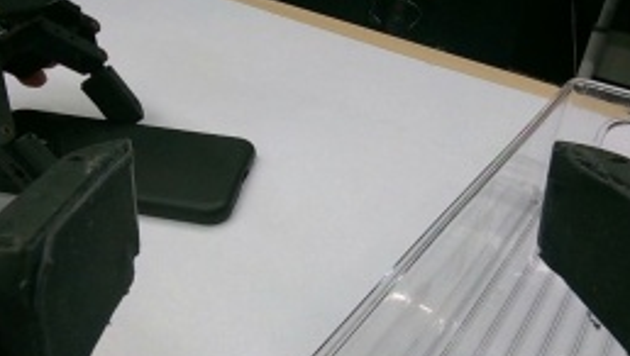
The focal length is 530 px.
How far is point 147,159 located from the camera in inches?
11.82

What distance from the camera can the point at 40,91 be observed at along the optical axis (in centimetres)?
38.0

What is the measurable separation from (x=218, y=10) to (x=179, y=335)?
0.441m

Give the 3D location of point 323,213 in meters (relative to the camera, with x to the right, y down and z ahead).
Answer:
(0.004, 0.019, 0.292)

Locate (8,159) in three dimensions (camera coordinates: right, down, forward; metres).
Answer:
(-0.145, -0.009, 0.246)

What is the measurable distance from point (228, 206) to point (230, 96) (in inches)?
5.86

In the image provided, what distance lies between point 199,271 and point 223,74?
22.9 centimetres

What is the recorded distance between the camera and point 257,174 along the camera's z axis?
0.318 meters

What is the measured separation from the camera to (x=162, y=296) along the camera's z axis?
0.233 m

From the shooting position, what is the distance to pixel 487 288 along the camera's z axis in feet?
0.827

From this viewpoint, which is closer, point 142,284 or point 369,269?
point 142,284

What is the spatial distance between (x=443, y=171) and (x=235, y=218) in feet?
0.447

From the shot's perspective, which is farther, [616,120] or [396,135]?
[396,135]

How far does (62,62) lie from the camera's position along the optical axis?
0.999 ft

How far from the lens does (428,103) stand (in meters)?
0.420

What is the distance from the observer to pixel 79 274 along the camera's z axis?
7.2 centimetres

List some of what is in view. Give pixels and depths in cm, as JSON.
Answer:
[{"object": "tray", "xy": [460, 330], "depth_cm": 23.1}]

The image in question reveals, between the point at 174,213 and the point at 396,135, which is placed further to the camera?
the point at 396,135
